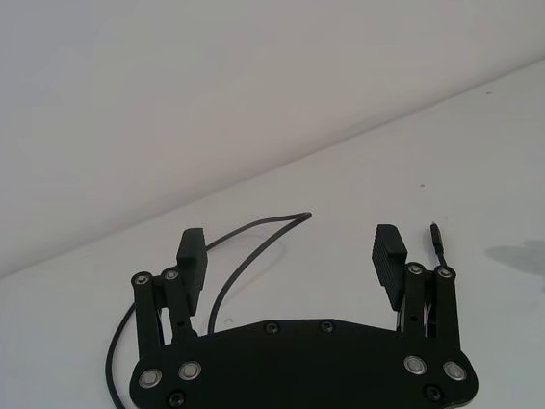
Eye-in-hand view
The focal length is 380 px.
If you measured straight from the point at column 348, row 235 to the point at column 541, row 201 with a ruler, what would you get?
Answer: About 24 cm, straight-line.
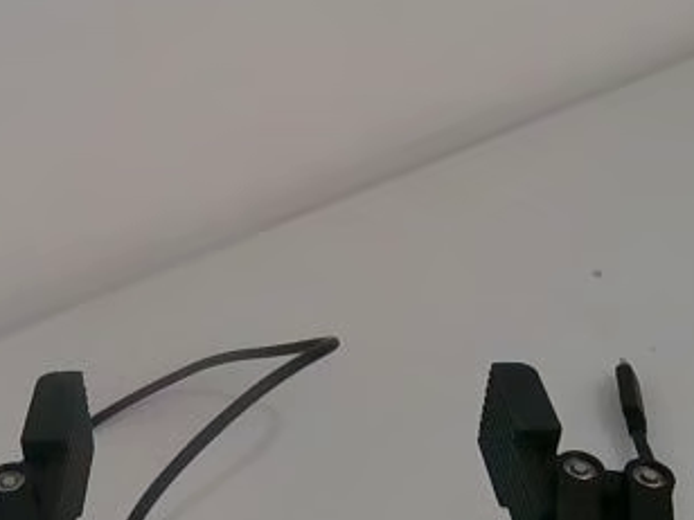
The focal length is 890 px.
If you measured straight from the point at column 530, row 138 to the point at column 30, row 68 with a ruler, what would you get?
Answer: About 37 cm, straight-line.
